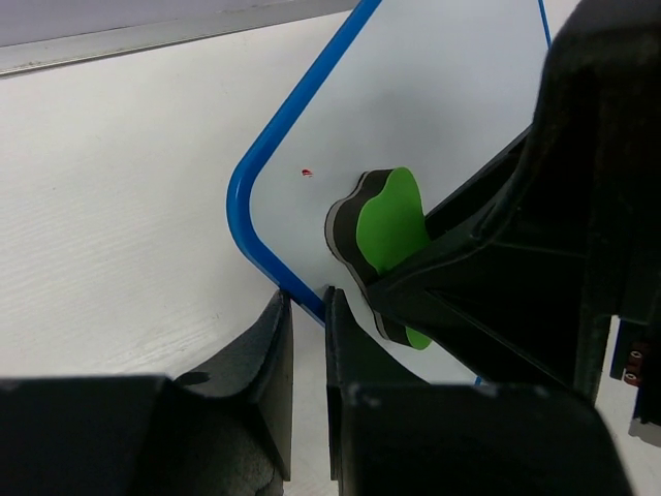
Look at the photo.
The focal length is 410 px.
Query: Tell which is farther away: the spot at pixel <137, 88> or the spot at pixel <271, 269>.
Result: The spot at pixel <137, 88> is further.
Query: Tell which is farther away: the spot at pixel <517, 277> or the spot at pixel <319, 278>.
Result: The spot at pixel <319, 278> is further.
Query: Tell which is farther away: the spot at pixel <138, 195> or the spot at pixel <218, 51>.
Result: The spot at pixel <218, 51> is further.
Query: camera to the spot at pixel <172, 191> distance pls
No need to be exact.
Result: It's 10 in away.
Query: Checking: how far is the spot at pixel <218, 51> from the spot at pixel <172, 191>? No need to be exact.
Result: About 5 in.
